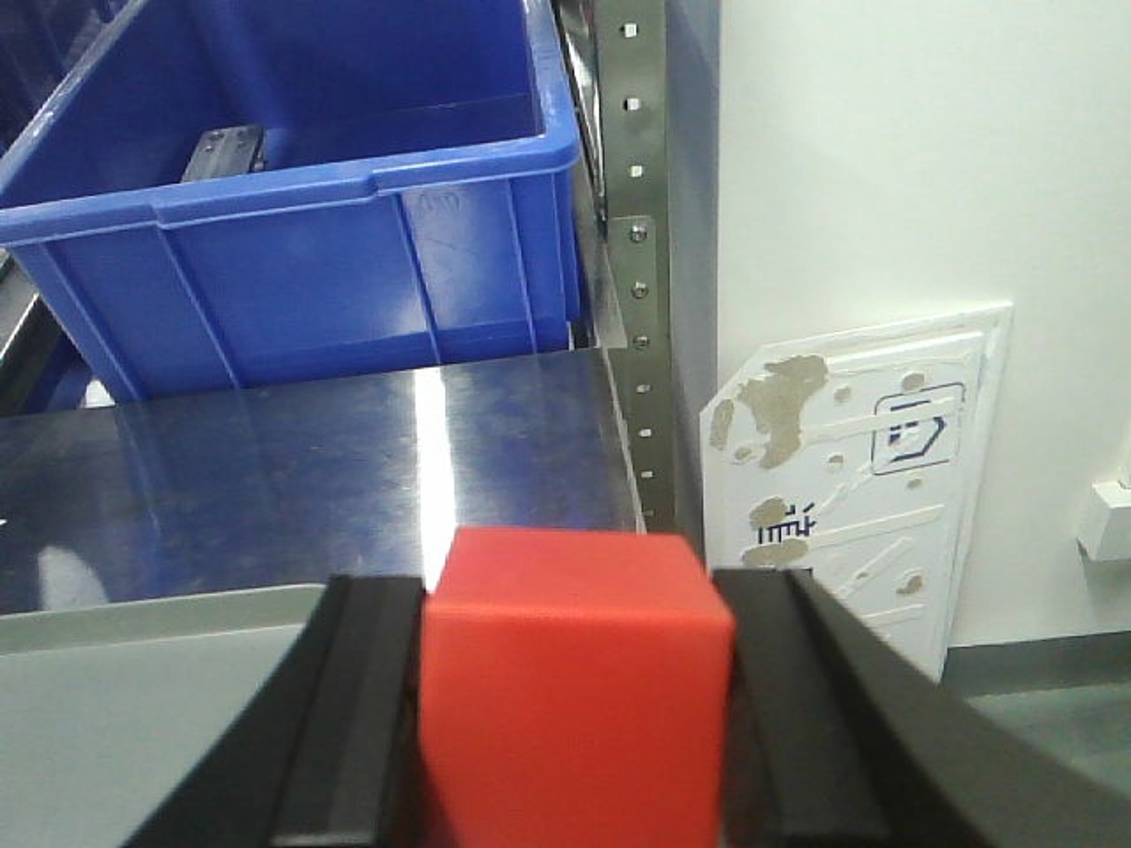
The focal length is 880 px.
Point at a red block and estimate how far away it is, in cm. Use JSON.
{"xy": [575, 649], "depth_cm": 8.7}
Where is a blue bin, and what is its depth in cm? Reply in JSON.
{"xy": [402, 230], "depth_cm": 51.3}
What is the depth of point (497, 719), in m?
0.089
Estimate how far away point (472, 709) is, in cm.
8.9
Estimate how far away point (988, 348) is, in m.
0.889
